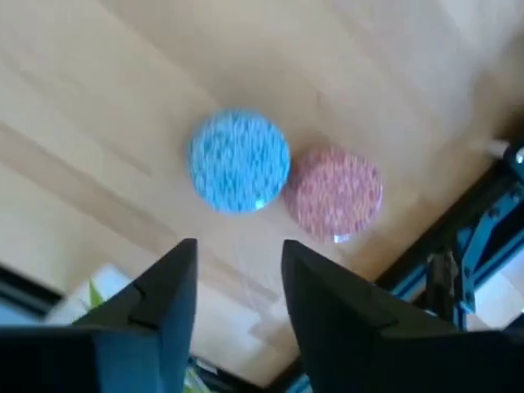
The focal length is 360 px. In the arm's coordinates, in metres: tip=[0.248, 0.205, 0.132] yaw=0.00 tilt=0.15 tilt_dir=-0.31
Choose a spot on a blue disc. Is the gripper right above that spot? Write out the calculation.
Blue disc: pixel (240, 161)
Where the gripper would land: (204, 157)
Gap right in the picture ≈ 0.021 m
Gap up in the picture ≈ -0.003 m
Picture right, in the arm's axes = (cos(yaw), sin(yaw)) = (cos(0.00), sin(0.00)) = (1.000, 0.000)
Picture up, in the arm's axes = (-sin(yaw), cos(yaw)) = (0.000, 1.000)
Move = gap right · picture right + gap up · picture up = 0.021 · (1.000, 0.000) + (-0.003) · (0.000, 1.000) = (0.021, -0.003) m
Target = tip + move = (0.248, 0.205) + (0.021, -0.003) = (0.269, 0.202) m
Distance to move = √(0.021² + (-0.003)²) = 0.021 m
Lined up (within 0.02 m)? 0.021 ≥ 0.02, so no
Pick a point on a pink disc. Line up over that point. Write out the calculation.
Pink disc: pixel (335, 191)
Where the gripper would land: (204, 157)
Gap right in the picture ≈ 0.084 m
Gap up in the picture ≈ -0.027 m
Picture right, in the arm's axes = (cos(yaw), sin(yaw)) = (cos(0.00), sin(0.00)) = (1.000, 0.000)
Picture up, in the arm's axes = (-sin(yaw), cos(yaw)) = (0.000, 1.000)
Move = gap right · picture right + gap up · picture up = 0.084 · (1.000, 0.000) + (-0.027) · (0.000, 1.000) = (0.084, -0.027) m
Target = tip + move = (0.248, 0.205) + (0.084, -0.027) = (0.332, 0.178) m
Distance to move = √(0.084² + (-0.027)²) = 0.088 m
Lined up to begin with (within 0.02 m)? 0.088 ≥ 0.02, so no
